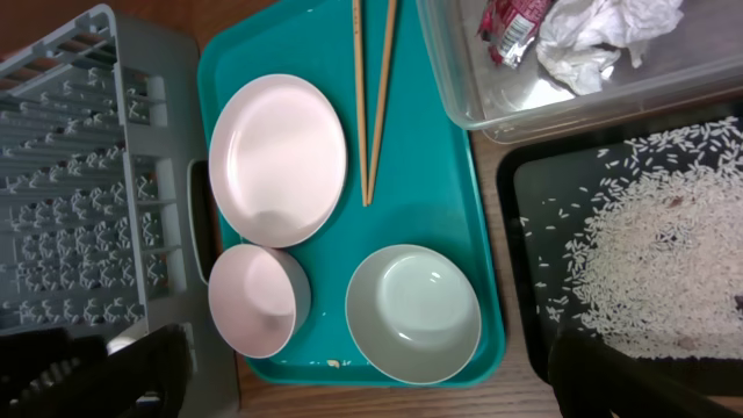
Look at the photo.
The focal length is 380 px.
How far to the left or right of where the gripper is pointing is the chopstick at pixel column 388, row 30 (centimeters)? Just the number. Count right as positive.

1.7

How far to the left or right of where the gripper is pointing is the white plate at pixel column 276, row 152 (centimeters)? Just the number. Count right as positive.

-10.6

How far ahead, along the approach direction, is the white plate at pixel column 276, row 152 from the gripper fingers (centimeters)? Just the number.

34.1

How far forward must the end effector still travel before its fingertips come level with the chopstick at pixel column 388, row 30 (centimeters)? Just the number.

32.2

